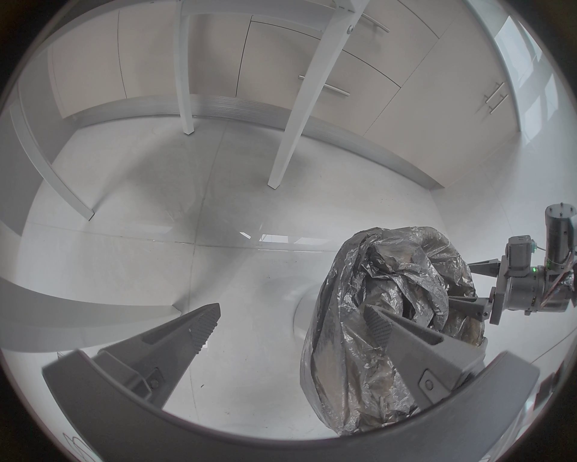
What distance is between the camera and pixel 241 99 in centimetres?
40.2

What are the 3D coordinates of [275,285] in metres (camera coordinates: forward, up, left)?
(0.309, -0.111, 0.027)

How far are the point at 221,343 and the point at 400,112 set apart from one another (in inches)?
31.74

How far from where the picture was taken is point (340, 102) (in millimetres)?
381

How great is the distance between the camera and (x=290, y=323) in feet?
0.94

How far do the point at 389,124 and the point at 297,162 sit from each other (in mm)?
374

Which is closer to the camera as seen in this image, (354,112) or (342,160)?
(354,112)

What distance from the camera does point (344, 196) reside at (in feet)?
1.59

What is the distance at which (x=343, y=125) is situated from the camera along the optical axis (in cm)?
45.6

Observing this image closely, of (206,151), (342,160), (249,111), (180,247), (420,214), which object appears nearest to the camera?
(180,247)

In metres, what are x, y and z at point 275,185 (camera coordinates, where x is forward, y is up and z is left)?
(0.391, 0.117, 0.035)

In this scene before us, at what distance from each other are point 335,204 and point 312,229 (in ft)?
0.43

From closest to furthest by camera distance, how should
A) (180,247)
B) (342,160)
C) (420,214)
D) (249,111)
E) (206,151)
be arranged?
(180,247) → (206,151) → (249,111) → (342,160) → (420,214)

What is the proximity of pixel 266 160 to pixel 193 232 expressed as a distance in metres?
0.29

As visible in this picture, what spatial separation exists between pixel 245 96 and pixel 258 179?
259 millimetres

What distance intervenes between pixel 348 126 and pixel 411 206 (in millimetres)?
500

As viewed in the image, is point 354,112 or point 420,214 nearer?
point 354,112

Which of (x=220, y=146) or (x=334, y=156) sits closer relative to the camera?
(x=220, y=146)

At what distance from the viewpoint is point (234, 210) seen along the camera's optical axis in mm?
345

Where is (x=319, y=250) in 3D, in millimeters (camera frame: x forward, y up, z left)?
(375, -46, -76)

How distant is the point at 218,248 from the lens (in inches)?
11.83

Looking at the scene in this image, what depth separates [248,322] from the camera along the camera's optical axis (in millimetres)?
262

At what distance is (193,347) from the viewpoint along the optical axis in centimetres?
6.2
